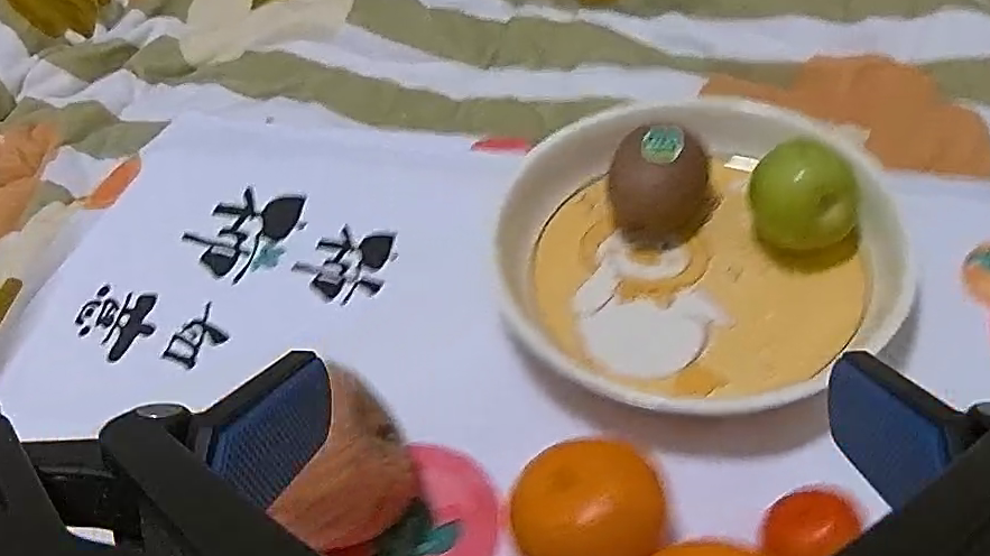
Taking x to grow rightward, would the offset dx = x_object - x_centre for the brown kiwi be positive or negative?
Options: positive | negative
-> positive
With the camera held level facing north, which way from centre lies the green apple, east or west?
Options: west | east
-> east
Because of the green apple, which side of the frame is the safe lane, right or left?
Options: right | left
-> left
